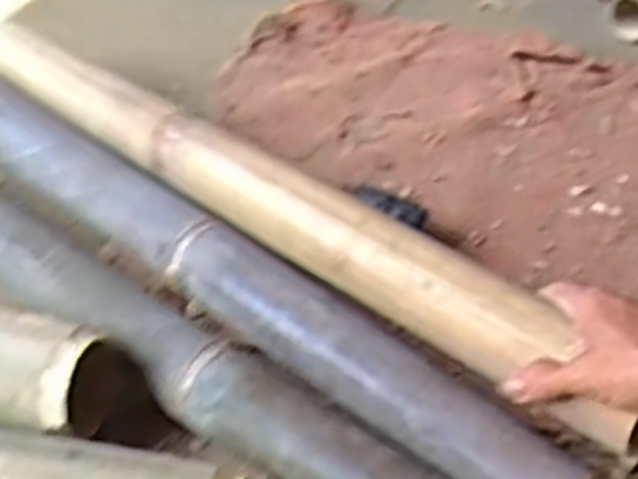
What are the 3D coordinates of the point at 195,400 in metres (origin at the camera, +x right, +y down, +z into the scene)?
(-0.076, 0.099, 0.613)

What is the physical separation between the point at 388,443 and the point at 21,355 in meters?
0.224

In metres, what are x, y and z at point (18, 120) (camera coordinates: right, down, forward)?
(-0.234, -0.093, 0.796)

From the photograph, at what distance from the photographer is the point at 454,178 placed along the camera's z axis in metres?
0.821

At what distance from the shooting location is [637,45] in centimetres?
95.6

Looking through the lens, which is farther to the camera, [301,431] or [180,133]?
[180,133]

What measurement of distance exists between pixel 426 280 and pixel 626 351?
0.146 metres

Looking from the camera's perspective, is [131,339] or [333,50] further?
[333,50]

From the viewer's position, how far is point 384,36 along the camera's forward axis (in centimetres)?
99.2

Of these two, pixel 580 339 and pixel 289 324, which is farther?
pixel 289 324

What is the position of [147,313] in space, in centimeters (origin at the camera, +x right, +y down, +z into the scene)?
(-11.0, 4.8, 64.6)

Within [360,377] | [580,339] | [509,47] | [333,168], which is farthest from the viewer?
[509,47]

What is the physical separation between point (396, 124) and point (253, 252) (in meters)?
0.263

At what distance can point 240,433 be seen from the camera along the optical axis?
0.599 m

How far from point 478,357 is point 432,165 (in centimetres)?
27.3

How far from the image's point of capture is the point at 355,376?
0.617m

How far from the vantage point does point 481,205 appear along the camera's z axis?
78.8cm

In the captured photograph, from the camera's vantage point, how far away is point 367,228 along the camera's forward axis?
0.644 m

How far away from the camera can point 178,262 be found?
0.691 metres

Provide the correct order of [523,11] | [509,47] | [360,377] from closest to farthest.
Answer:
1. [360,377]
2. [509,47]
3. [523,11]

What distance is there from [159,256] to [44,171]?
13.1cm

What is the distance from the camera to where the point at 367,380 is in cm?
61.4

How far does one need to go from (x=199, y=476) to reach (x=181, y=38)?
599 millimetres
